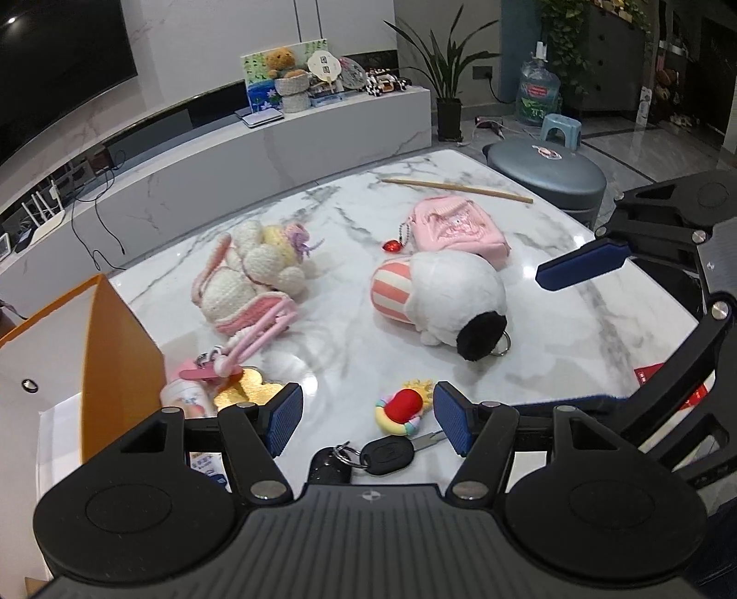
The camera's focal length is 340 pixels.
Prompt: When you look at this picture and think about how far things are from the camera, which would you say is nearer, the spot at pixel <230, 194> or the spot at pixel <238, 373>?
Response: the spot at pixel <238, 373>

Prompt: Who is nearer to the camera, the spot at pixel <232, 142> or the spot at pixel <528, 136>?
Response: the spot at pixel <232, 142>

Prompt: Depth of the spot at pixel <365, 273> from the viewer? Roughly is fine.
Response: 361 mm

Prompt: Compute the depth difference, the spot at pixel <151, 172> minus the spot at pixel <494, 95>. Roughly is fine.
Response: -766 mm

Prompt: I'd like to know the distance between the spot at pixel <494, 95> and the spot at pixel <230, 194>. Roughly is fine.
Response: 1718 mm

